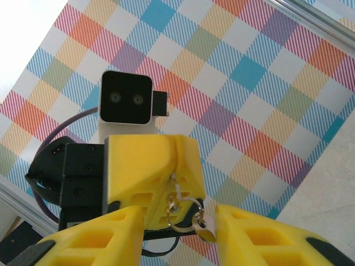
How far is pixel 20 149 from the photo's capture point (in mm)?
740

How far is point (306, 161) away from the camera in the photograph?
681 millimetres

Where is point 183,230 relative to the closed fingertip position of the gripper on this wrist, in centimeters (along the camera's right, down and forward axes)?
(0.4, 2.2, 3.5)

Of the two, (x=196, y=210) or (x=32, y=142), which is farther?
(x=32, y=142)

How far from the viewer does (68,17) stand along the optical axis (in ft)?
2.383

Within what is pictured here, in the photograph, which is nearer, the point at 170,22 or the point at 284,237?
the point at 284,237

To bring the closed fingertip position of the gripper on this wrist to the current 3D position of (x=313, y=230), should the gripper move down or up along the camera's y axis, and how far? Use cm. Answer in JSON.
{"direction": "down", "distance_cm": 17.5}

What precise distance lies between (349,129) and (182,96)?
0.465 m

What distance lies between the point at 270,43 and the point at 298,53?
9.3cm

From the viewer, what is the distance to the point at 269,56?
2.255ft

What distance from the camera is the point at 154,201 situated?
0.103 meters

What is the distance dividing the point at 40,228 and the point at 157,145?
845mm

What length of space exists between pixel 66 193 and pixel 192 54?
2.108 feet

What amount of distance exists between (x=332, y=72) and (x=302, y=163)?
30.1 centimetres

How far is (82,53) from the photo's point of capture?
2.376ft

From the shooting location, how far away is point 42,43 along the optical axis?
0.733 metres

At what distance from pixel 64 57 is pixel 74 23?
0.119m

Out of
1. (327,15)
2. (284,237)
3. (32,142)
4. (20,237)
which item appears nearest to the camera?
(284,237)

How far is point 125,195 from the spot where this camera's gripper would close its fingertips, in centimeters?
2.5

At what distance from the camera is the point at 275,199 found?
68.6cm

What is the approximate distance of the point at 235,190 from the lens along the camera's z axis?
69.2 centimetres

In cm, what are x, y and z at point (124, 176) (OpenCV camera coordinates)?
(-2.2, 1.9, 9.7)

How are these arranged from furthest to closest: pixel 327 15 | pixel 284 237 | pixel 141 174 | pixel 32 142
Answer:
pixel 32 142 > pixel 327 15 > pixel 141 174 > pixel 284 237

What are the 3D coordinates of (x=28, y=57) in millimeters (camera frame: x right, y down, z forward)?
(-499, -262, 739)

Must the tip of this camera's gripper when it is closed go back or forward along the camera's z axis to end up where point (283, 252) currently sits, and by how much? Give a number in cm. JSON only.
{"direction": "back", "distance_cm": 3.4}

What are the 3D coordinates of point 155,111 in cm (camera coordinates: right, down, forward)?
(-1.7, -1.9, 19.1)
